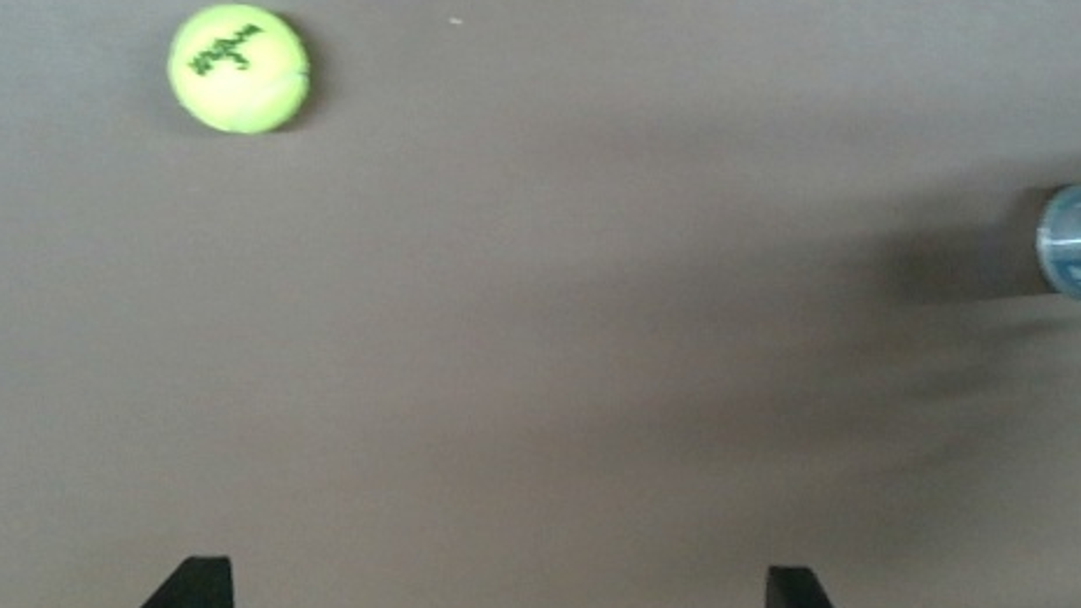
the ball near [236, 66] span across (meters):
0.071
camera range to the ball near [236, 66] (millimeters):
462
